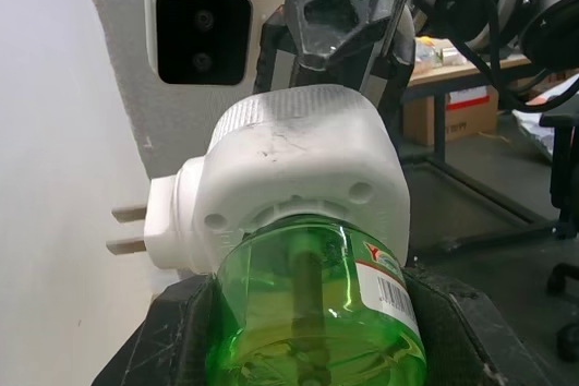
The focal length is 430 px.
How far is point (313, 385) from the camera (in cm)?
8.3
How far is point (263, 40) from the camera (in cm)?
16.2
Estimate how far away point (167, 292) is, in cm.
8.4
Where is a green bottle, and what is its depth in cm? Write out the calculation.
Pixel: (315, 349)
Endpoints: (212, 323), (415, 323)
Size in the image = 415 - 212 = 203 px
Actual size ≈ 3.8 cm
Distance = focal length · actual size / size in the image = 430 · 3.8 / 203 = 8.0 cm
